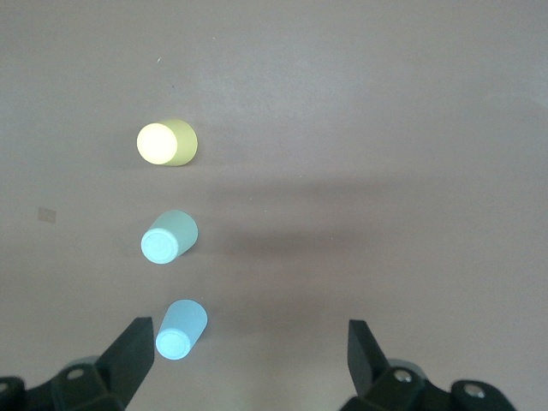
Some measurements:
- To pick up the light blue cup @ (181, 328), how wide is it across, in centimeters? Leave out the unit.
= 7
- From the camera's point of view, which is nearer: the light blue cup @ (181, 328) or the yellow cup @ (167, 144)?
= yellow cup
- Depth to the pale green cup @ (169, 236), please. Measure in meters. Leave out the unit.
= 0.48
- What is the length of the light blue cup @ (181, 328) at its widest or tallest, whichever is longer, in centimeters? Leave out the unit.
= 10
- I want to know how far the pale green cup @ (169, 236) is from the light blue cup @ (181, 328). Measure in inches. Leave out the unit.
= 6
